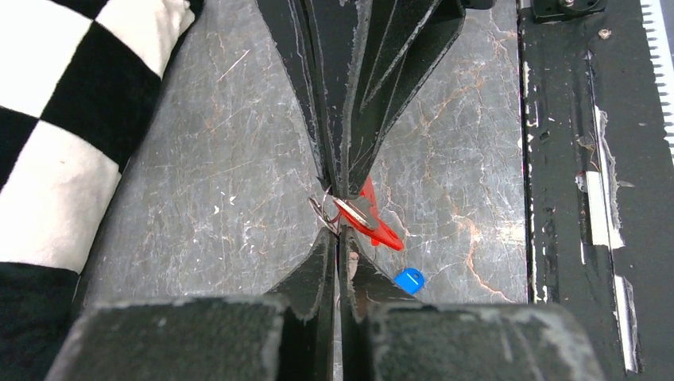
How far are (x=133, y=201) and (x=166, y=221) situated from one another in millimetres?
76

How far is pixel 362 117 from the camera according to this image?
4.49 inches

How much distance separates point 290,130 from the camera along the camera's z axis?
1.448 ft

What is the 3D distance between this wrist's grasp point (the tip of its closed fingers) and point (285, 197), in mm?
267

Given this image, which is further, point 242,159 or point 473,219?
point 242,159

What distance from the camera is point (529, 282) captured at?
304mm

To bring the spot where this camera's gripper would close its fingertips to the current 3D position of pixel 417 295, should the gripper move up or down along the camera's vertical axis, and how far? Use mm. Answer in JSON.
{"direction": "down", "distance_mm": 81}

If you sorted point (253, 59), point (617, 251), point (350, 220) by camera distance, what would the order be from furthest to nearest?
point (253, 59)
point (617, 251)
point (350, 220)

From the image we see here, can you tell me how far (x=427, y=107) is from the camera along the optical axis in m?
0.39

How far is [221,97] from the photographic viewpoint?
501 mm

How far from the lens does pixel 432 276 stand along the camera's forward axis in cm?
32.8

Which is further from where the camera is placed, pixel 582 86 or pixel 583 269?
pixel 582 86

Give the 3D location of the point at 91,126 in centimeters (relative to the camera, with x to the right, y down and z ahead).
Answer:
(-31.0, -8.0, 42.0)

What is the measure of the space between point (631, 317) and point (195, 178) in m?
0.48

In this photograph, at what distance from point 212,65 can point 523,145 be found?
453mm

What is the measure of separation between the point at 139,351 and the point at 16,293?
45.6 centimetres

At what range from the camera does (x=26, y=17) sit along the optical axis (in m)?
0.39

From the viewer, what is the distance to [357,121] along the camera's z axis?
11.2 centimetres

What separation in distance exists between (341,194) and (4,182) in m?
0.40

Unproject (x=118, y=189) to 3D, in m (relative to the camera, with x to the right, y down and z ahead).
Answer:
(-0.328, -0.003, 0.498)

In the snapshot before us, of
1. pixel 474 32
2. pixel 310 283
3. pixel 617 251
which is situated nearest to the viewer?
pixel 310 283

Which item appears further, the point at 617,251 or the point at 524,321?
the point at 617,251

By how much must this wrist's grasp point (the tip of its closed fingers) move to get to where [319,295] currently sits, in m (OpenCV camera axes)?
(-0.003, 0.006, -0.070)

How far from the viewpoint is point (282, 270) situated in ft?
1.24

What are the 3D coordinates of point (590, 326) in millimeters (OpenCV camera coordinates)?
(202, 110, 277)

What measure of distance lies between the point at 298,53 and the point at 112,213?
50.5cm

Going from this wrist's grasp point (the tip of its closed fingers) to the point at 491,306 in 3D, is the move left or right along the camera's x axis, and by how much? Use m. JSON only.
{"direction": "right", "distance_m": 0.017}
